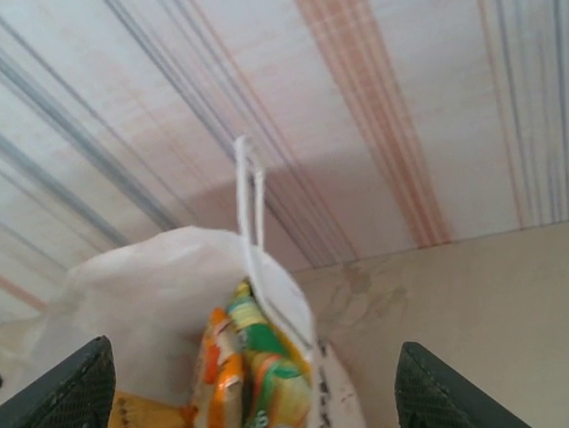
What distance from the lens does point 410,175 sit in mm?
430

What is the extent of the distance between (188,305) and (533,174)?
32.5 centimetres

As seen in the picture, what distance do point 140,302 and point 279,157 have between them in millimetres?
178

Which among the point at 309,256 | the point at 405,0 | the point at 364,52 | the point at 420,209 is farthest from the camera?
the point at 309,256

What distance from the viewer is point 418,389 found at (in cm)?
8.6

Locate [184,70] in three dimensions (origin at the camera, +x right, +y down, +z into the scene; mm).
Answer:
(-79, -114, 355)

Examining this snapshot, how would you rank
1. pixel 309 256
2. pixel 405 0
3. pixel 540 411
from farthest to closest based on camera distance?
pixel 309 256 > pixel 540 411 > pixel 405 0

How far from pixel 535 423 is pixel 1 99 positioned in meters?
0.528

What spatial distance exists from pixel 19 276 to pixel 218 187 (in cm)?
40.1

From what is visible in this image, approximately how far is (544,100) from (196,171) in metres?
0.300

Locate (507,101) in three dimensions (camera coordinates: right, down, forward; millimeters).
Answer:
(170, -86, 359)

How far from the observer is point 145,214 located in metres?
0.509

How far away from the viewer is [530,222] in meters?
0.469

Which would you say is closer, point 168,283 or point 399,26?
point 399,26

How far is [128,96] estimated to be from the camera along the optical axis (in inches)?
14.93

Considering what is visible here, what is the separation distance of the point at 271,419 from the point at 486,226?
1.015 ft

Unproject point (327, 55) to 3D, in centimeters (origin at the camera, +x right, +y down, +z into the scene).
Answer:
(3.1, -11.7, 33.7)

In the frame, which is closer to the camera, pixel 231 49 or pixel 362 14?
pixel 362 14

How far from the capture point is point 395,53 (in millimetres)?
332

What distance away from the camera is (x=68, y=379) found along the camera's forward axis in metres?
0.074

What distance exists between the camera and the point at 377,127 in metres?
0.388

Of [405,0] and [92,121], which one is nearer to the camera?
[405,0]

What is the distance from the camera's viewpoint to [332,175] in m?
0.438
